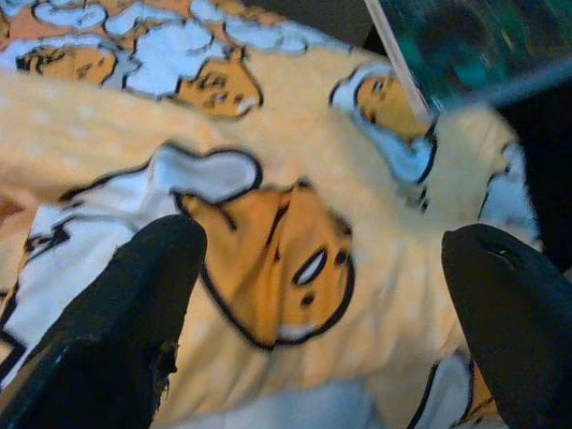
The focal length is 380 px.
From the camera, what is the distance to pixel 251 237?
0.826ft

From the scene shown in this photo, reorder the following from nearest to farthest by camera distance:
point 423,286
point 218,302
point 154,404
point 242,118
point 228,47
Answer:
point 154,404 < point 218,302 < point 423,286 < point 242,118 < point 228,47

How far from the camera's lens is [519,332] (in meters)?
0.071

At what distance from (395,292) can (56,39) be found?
1.973ft

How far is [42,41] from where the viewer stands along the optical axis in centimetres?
55.6

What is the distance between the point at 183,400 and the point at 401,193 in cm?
28.4

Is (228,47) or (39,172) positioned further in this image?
(228,47)

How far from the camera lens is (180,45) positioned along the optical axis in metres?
0.566

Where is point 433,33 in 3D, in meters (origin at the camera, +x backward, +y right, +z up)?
(-0.223, 0.088, 0.108)

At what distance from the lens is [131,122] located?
29.7 centimetres

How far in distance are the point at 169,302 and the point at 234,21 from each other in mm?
675

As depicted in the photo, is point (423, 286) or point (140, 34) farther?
point (140, 34)

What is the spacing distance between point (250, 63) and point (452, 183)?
32.3 cm

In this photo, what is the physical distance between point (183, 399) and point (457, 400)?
0.230 metres

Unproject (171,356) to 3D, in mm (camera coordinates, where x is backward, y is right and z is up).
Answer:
(-79, -24, -29)

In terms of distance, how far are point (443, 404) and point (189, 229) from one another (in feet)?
0.998

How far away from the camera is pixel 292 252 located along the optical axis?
260 millimetres

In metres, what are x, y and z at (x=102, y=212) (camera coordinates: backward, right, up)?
(-0.243, -0.117, 0.002)

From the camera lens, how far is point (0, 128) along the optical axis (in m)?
0.269

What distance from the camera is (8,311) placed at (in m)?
0.206

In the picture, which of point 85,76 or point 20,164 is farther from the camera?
point 85,76

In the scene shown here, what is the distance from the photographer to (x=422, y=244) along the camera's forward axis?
0.977 ft

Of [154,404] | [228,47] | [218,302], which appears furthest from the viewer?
[228,47]
